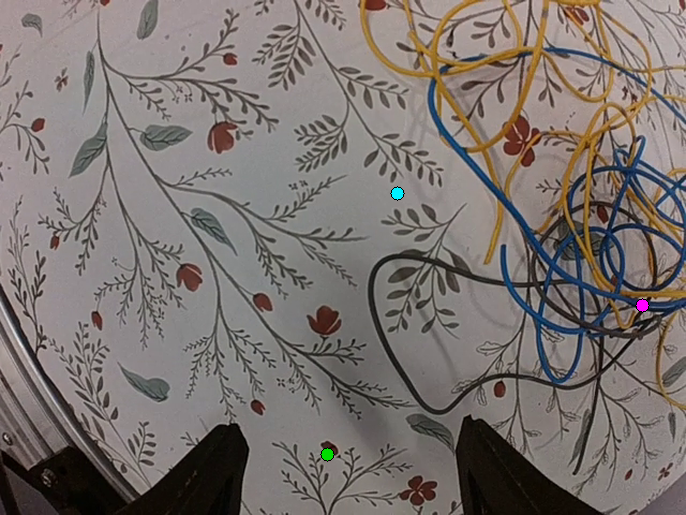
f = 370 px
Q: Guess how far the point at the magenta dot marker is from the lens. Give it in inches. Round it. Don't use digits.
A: four inches
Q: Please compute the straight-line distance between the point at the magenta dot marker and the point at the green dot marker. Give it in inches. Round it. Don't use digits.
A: six inches
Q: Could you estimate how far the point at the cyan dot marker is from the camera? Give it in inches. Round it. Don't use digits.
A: five inches
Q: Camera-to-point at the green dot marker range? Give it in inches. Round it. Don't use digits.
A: six inches
